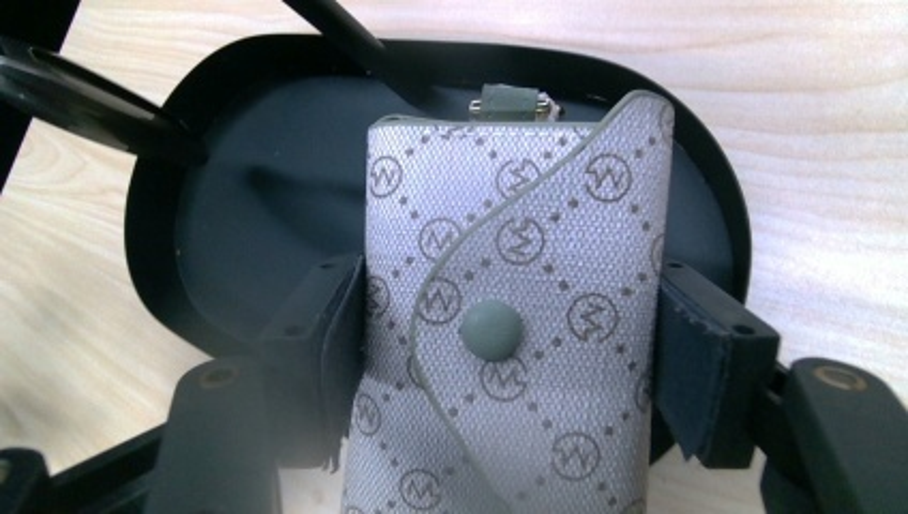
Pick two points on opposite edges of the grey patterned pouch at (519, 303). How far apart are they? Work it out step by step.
True size ~ 4.7 cm
Endpoints: (368, 293), (652, 313)
Apparent size = sqrt((652 - 368)**2 + (313 - 293)**2) = 285 px
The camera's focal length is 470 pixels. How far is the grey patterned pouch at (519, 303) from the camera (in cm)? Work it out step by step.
Distance from the camera = focal length * true size / apparent size = 470 * 4.7 / 285 = 7.8 cm
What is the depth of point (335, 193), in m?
0.226
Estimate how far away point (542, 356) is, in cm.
7.3
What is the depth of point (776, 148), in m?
0.152
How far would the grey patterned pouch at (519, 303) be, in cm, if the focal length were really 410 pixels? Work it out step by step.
Distance from the camera = focal length * true size / apparent size = 410 * 4.7 / 285 = 6.8 cm
